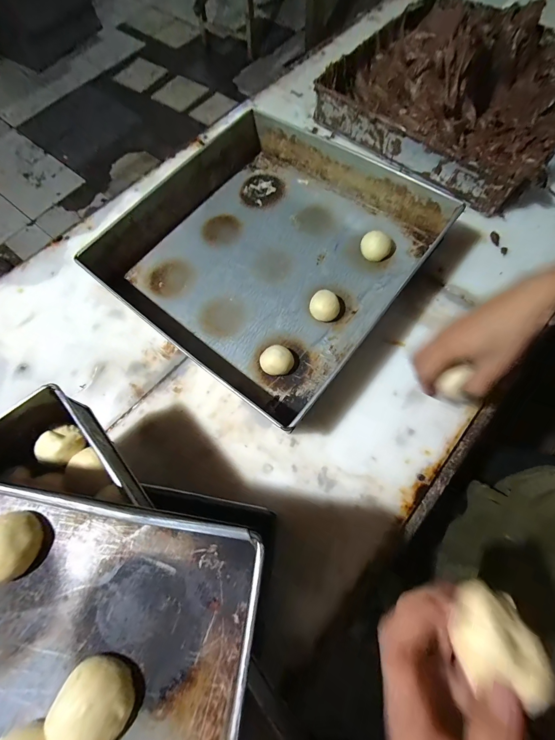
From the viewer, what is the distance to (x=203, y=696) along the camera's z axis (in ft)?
0.701

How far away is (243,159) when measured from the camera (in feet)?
1.985

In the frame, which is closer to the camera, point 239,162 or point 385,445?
point 385,445

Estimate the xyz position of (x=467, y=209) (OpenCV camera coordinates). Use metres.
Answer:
(0.333, -0.281, 0.544)

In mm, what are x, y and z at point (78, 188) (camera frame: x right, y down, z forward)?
(-1365, -1244, 2123)

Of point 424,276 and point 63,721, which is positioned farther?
point 424,276

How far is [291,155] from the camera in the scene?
0.576 m

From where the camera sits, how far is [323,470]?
403 mm

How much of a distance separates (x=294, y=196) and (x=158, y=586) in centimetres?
60.8

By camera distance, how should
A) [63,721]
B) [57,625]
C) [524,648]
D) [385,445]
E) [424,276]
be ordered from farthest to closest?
1. [424,276]
2. [385,445]
3. [57,625]
4. [63,721]
5. [524,648]

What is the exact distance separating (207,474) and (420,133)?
63.6cm

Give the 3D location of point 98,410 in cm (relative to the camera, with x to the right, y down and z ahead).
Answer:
(-25.6, 5.8, 44.5)

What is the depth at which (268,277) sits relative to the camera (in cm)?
51.1

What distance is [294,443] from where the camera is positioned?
417 mm

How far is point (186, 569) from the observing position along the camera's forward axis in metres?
0.242

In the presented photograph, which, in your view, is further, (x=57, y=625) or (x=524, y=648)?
(x=57, y=625)

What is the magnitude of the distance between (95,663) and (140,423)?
0.262 metres

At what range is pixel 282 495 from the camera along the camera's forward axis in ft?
1.317

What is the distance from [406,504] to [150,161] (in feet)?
8.276

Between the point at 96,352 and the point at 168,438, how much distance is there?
0.188 metres

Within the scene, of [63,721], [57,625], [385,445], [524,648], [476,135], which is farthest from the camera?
[476,135]

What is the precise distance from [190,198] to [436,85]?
46.9 cm

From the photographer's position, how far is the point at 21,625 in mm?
234
